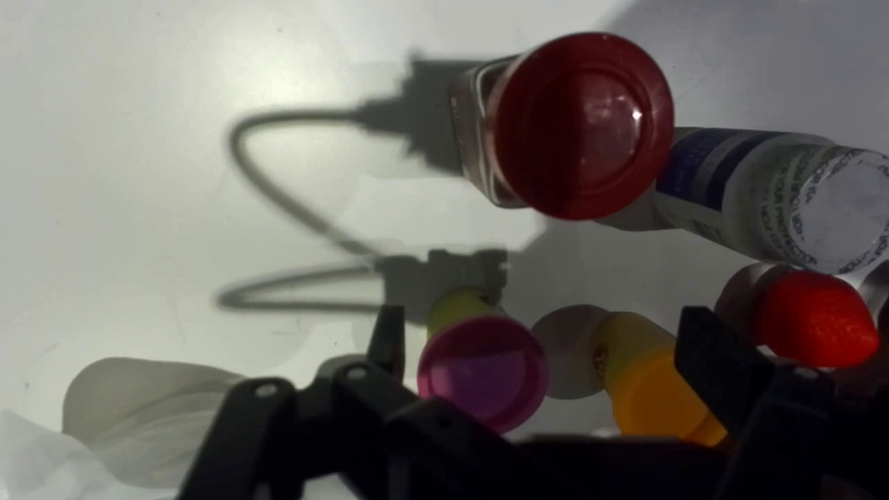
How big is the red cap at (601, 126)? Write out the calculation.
Real size ≈ 4.4 cm
Endpoints: (485, 126), (673, 126)
Size in pixels = 673 - 485 = 188 px
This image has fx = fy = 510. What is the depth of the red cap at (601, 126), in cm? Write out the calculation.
Distance = focal length * real size / size in pixels = 510 * 4.4 / 188 = 11.9 cm
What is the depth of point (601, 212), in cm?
12.6
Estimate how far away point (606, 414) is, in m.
0.27
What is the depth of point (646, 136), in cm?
12.0
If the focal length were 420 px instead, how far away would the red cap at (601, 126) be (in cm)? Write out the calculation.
Distance = focal length * real size / size in pixels = 420 * 4.4 / 188 = 9.8 cm
